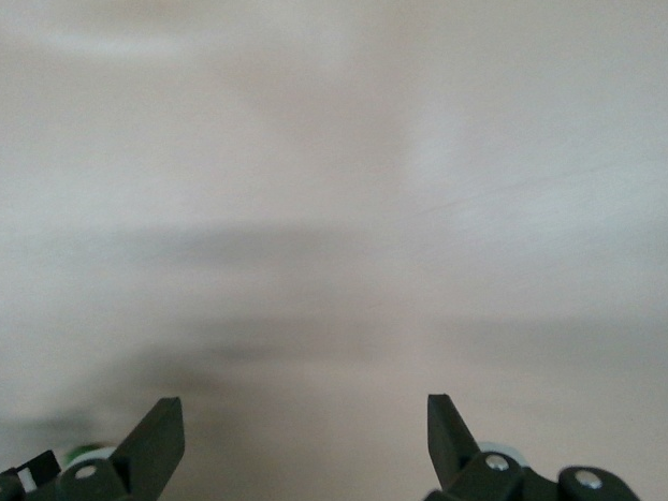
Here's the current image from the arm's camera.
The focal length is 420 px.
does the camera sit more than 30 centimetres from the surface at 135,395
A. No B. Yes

B

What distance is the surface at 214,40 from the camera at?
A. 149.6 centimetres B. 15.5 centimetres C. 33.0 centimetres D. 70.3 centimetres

C

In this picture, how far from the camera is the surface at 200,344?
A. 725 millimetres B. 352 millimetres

B

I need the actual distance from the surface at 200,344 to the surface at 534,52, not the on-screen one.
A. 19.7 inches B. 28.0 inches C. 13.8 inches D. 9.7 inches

C

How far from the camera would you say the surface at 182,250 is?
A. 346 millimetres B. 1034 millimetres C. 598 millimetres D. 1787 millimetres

A

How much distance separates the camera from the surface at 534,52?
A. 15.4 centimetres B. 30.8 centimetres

B

